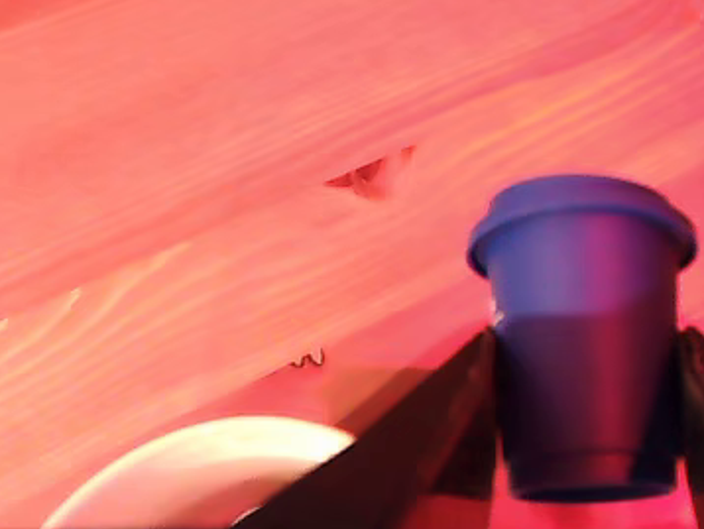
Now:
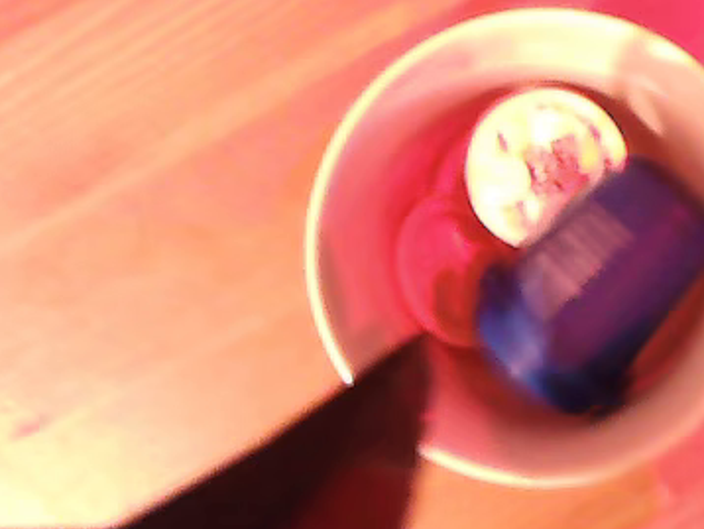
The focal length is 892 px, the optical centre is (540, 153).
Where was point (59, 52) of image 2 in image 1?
out of view
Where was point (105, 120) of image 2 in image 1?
out of view
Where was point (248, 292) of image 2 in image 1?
out of view
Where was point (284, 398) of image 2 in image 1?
out of view
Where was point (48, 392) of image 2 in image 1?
out of view
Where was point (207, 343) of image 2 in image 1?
out of view
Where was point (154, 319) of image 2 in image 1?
out of view
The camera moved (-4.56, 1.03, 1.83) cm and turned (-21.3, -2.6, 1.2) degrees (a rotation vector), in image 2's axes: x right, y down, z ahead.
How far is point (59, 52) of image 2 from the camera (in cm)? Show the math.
Same point in image 1: out of view, so can't triangulate
Depth ~ 24.1 cm
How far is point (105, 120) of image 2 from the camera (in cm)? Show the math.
Same point in image 1: out of view, so can't triangulate
Depth ~ 23.9 cm
